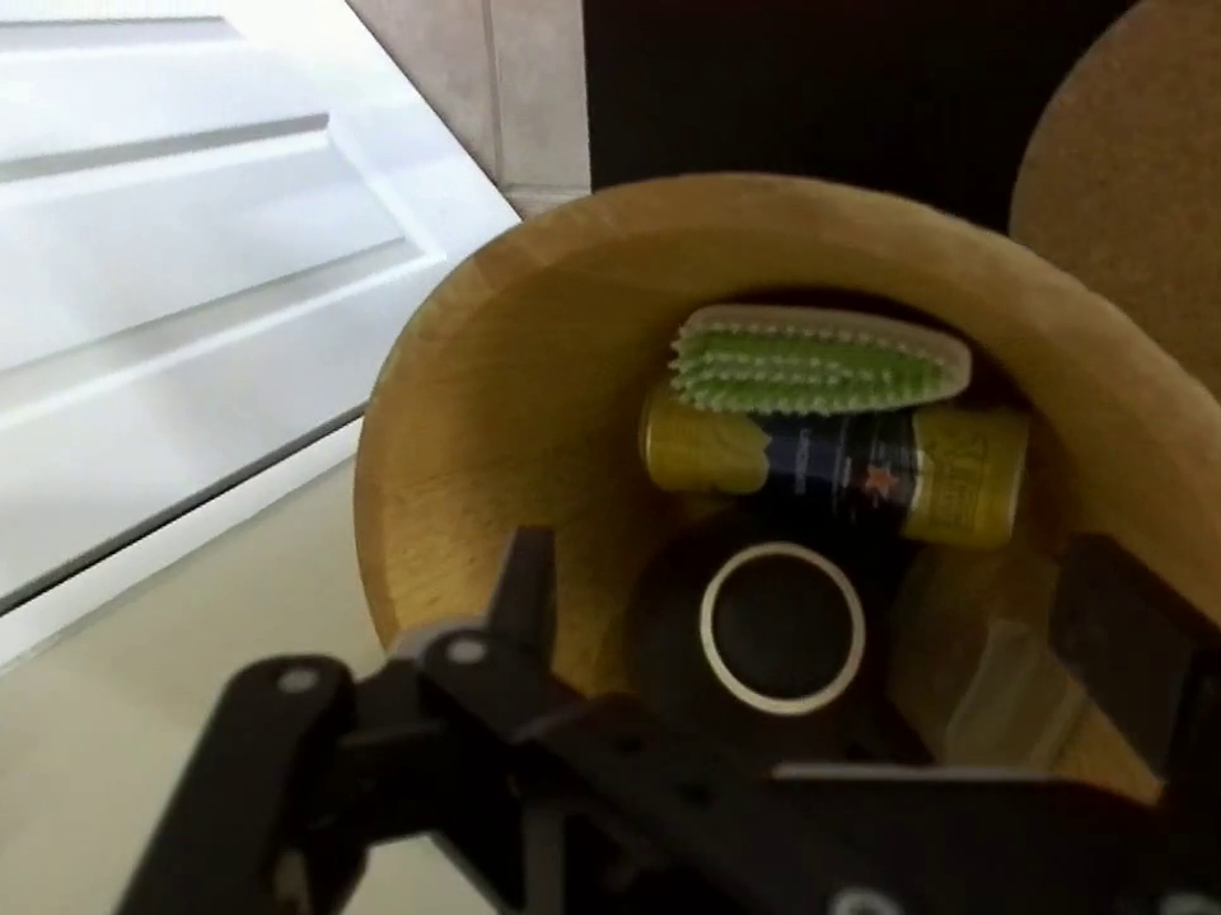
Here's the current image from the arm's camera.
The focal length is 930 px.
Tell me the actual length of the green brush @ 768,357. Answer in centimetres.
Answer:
Estimated 10.1 centimetres.
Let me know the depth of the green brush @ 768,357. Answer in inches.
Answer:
12.9 inches.
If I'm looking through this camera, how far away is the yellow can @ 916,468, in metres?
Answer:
The camera is 0.337 metres from the yellow can @ 916,468.
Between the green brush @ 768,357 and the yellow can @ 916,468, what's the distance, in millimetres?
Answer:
Looks like 68 millimetres.
